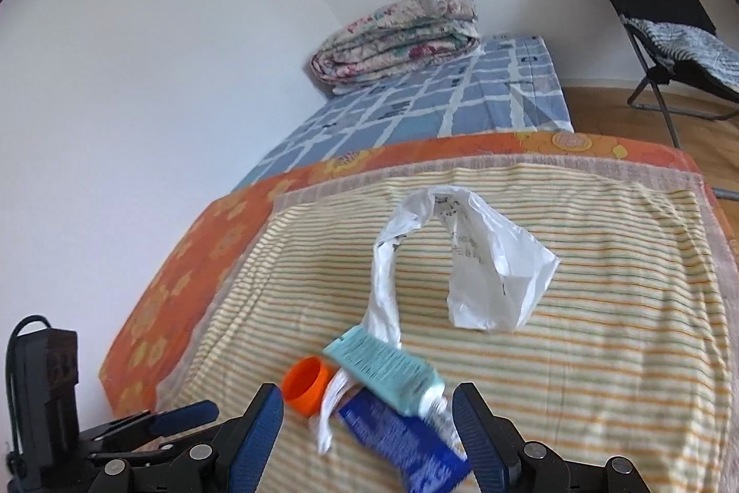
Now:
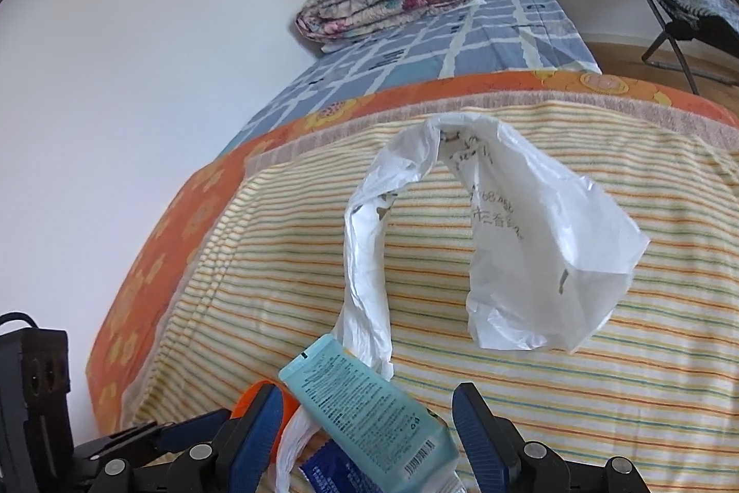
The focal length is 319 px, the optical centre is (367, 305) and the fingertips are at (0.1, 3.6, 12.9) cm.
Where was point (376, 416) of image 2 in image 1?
[393, 367]
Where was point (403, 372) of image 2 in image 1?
[407, 350]
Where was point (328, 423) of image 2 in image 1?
[361, 374]
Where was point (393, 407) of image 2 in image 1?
[403, 361]
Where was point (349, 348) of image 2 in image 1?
[373, 333]
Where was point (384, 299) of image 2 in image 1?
[395, 303]
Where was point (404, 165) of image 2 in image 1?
[411, 217]
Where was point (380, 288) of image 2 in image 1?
[393, 297]
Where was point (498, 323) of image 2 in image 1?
[466, 311]
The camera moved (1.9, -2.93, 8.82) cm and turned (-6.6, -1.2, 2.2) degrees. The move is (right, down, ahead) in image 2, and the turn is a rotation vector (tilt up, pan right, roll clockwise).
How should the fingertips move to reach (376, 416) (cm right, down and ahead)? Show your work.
Match in image 1: (393, 367)
Lens distortion: small
With the camera's turn undone = (393, 367) rotated by (6.6, 1.2, -2.2) degrees = (401, 328)
Parallax in y = 328 - 416 = -88 px
Pixels from centre = 328 - 305 = 23 px
Depth = (focal length · move down - pixels from centre · move ahead) / parallax = (319 · (-2.93) - 23 · 8.82) / (-88) = (-934.67 - 202.86) / (-88) = -1137.53 / (-88) = 12.9 cm
Right of the camera ≈ 0.4 cm
Down from the camera ≈ 4.7 cm
From the fingertips = (right, down, depth) - fingertips = (0.4, 4.7, 12.9) - (0.1, 3.6, 12.9) = (0.3, 1.1, 0.0) cm
Between the fingers? maybe
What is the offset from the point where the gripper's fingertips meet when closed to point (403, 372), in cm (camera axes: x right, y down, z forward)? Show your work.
Match in image 1: (407, 350)
Lens distortion: small
With the camera's turn undone = (407, 350) rotated by (6.6, 1.2, -2.2) degrees = (414, 311)
Parallax in y = 311 - 372 = -61 px
Pixels from centre = 311 - 305 = 6 px
Depth = (focal length · move down - pixels from centre · move ahead) / parallax = (319 · (-2.93) - 6 · 8.82) / (-61) = (-934.67 - 52.92) / (-61) = -987.59 / (-61) = 16.2 cm
Right of the camera = (x - centre x) · depth / focal length = (403 - 367) · 16.2 / 319 = 1.8 cm
Down from the camera = (y - centre y) · depth / focal length = (372 - 305) · 16.2 / 319 = 3.4 cm
From the fingertips = (right, down, depth) - fingertips = (1.8, 3.4, 16.2) - (0.1, 3.6, 12.9) = (1.7, -0.2, 3.3) cm
Between the fingers? no
